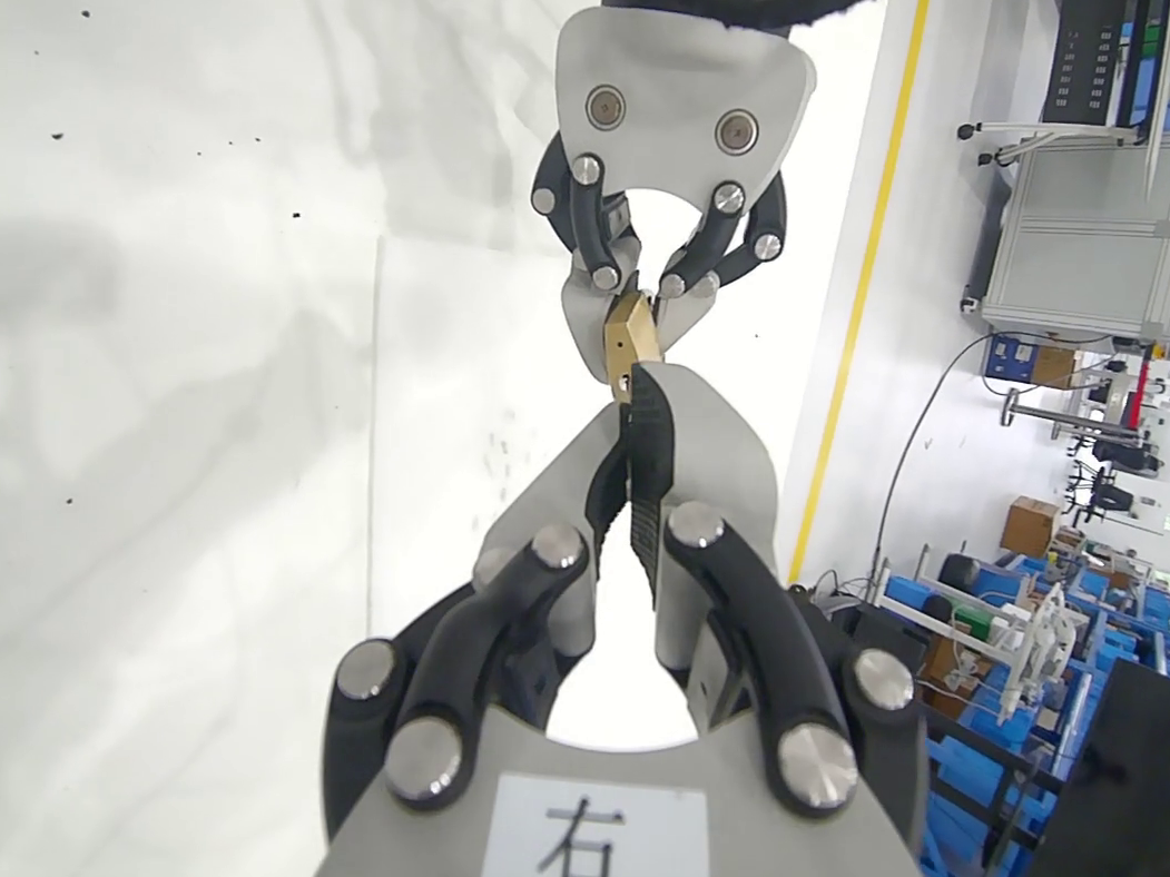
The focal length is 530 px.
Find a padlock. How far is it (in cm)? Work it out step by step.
Position in the image: (629, 336)
Endpoints: (604, 349), (658, 343)
Size in the image = sqrt((658 - 604)^2 + (349 - 343)^2) = 54 px
Physical size ≈ 1.9 cm
Distance = focal length * physical size / size in the image = 530 * 1.9 / 54 = 18.6 cm
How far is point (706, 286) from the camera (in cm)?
18.1
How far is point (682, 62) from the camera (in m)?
0.143
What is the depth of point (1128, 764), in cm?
154.5
